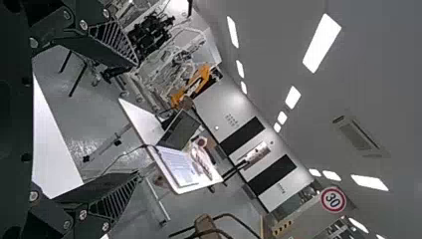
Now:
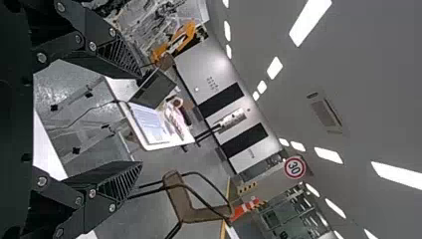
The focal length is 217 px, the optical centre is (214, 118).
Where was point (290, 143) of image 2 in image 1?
[322, 173]
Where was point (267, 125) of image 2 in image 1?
[293, 157]
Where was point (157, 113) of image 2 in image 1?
[184, 154]
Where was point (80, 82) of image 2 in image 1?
[107, 132]
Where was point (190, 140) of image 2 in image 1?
[218, 180]
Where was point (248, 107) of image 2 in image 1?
[270, 139]
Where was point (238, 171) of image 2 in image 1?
[270, 210]
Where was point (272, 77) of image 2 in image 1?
[291, 106]
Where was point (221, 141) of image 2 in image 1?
[247, 178]
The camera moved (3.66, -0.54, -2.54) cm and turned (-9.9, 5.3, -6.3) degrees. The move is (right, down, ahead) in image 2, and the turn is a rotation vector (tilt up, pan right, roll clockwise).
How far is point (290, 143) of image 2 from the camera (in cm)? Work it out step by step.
Same point in image 1: (322, 173)
Lens distortion: small
With the camera's turn undone = (322, 173) rotated by (9.9, -5.3, 6.3) degrees = (291, 143)
Disparity in x = 291 - 290 = 1 px, too small to triangulate
Depth by eye ≈ 778.9 cm
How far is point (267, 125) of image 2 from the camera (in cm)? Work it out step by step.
Same point in image 1: (293, 157)
Lens distortion: small
With the camera's turn undone = (293, 157) rotated by (9.9, -5.3, 6.3) degrees = (267, 126)
Disparity in y = 126 - 125 = 1 px, too small to triangulate
Depth by eye ≈ 910.7 cm
